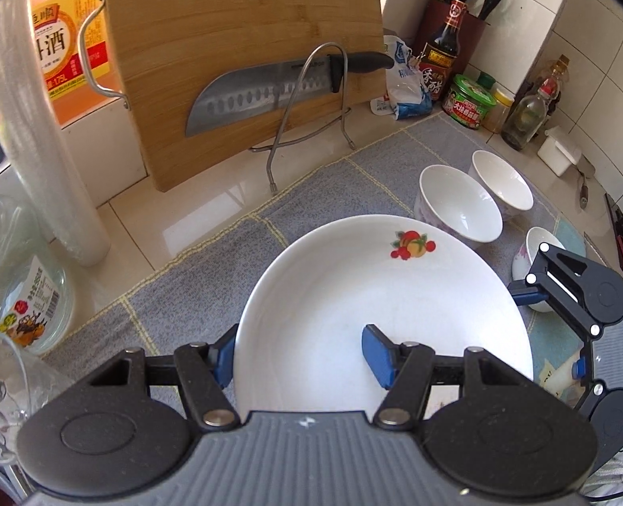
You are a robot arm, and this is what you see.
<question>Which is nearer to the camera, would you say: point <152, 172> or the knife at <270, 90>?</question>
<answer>Point <152, 172></answer>
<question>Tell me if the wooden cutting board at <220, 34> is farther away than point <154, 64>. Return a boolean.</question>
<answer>True</answer>
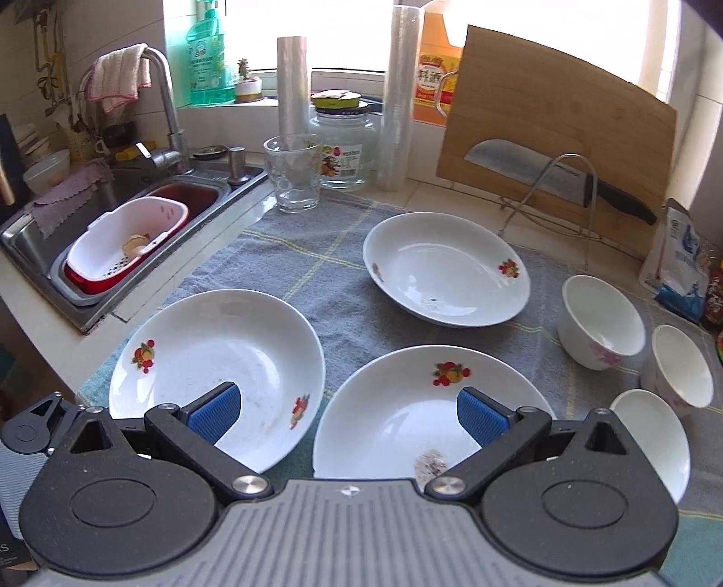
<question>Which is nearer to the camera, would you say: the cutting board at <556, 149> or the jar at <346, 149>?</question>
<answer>The cutting board</answer>
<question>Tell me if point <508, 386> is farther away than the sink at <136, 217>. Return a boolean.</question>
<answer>False</answer>
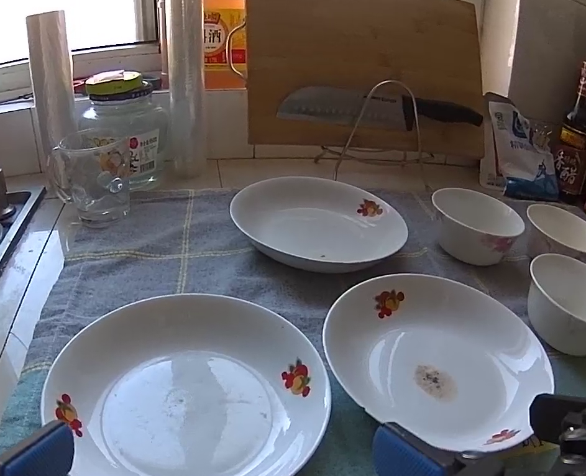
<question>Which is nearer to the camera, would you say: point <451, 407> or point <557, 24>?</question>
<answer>Point <451, 407></answer>
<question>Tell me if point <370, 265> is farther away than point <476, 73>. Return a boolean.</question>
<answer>False</answer>
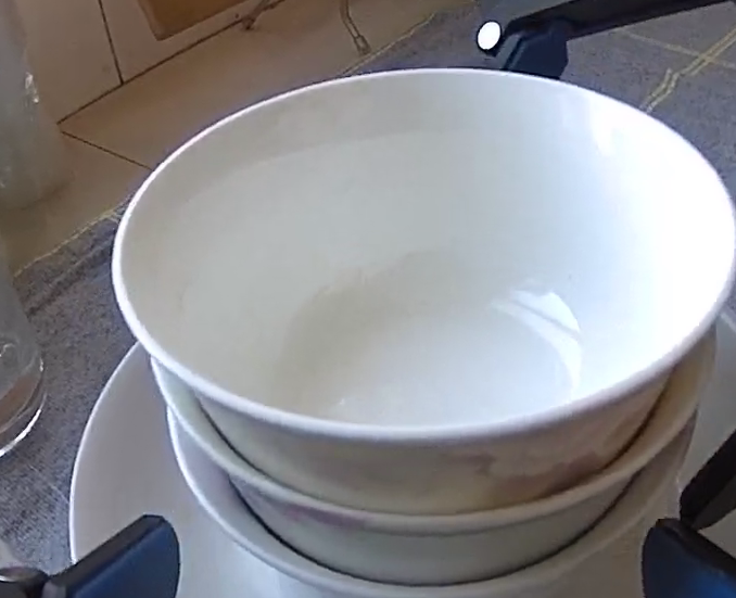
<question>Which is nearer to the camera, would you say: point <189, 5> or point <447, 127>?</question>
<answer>Point <447, 127></answer>
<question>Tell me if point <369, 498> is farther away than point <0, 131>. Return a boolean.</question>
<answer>False</answer>
